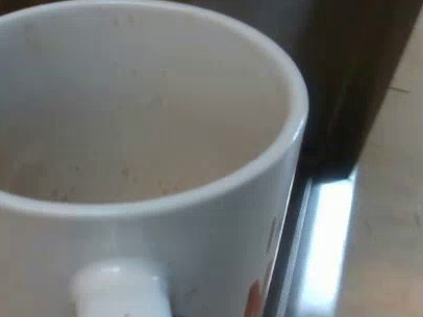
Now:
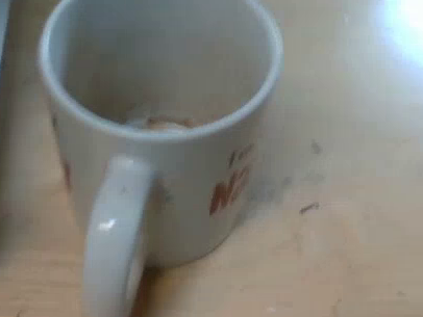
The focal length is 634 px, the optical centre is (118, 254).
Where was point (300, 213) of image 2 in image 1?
out of view
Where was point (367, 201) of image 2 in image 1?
out of view
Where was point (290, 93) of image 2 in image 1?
out of view
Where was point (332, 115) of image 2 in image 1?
out of view
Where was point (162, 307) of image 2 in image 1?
out of view
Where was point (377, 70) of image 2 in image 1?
out of view
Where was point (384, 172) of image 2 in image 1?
out of view
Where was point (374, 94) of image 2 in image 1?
out of view
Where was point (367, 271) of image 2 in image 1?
out of view
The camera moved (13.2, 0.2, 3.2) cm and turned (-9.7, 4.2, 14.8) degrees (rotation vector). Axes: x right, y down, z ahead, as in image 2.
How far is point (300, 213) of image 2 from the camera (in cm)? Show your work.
In image 1: out of view, so can't triangulate
Depth ≈ 30.0 cm
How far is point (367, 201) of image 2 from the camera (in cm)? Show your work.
In image 1: out of view, so can't triangulate
Depth ≈ 30.3 cm
